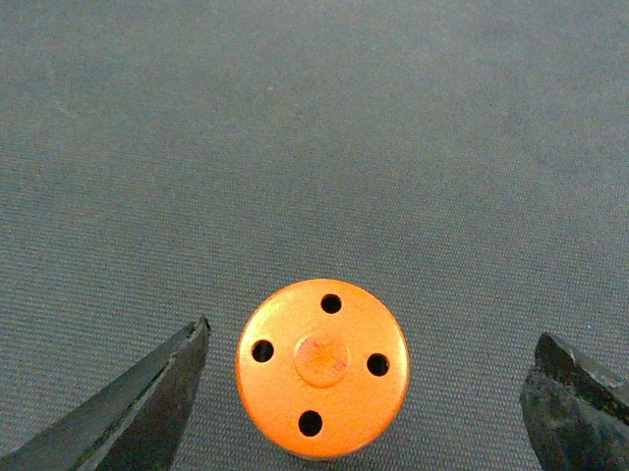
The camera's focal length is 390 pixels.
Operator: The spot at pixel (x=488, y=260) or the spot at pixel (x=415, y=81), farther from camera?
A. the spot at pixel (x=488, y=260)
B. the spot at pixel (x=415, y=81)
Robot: B.
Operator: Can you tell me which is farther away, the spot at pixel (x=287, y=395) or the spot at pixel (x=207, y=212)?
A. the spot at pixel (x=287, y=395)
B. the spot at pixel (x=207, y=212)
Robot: B.
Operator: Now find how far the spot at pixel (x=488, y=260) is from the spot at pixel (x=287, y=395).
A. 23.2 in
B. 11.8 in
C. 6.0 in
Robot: C.
